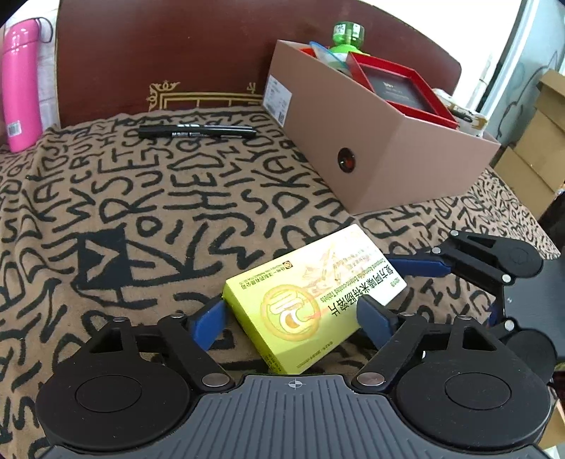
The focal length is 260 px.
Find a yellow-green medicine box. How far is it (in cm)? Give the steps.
Pixel: (295, 303)
Endpoints: (287, 254), (346, 337)
Size in pixels = sqrt((346 - 287)**2 + (337 - 254)**2) = 102 px
True size ~ 6.0 cm
Distance from the camera = focal length * true size / size in pixels = 260 * 6.0 / 102 = 15.3 cm
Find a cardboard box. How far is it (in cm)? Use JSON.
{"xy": [406, 160], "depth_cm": 22.9}
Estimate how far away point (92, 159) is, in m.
0.214
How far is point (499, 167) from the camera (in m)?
1.006
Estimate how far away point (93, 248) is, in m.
0.157
